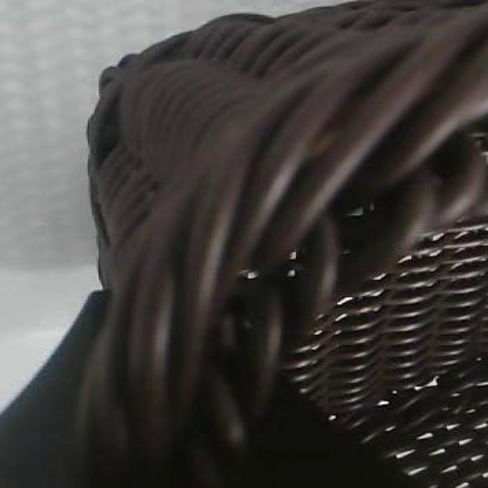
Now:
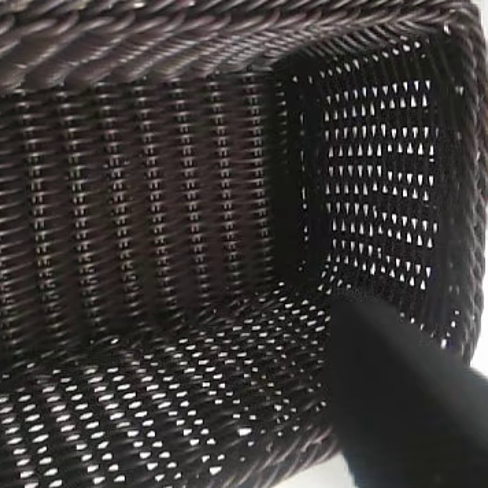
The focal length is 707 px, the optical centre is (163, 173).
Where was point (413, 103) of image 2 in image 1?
out of view
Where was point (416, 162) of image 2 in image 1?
out of view
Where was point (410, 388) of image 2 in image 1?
on the gripper
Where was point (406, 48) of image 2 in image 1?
out of view
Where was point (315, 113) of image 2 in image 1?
out of view
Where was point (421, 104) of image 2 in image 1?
out of view
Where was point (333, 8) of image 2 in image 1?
out of view
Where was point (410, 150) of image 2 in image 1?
out of view
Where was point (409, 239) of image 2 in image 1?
out of view
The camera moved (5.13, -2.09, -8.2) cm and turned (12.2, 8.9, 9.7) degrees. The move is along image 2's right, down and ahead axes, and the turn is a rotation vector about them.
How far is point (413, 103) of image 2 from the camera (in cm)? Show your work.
Same point in image 1: out of view, so can't triangulate
Depth by eye ≈ 31.0 cm
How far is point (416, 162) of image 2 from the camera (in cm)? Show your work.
Same point in image 1: out of view, so can't triangulate
Depth by eye ≈ 31.3 cm
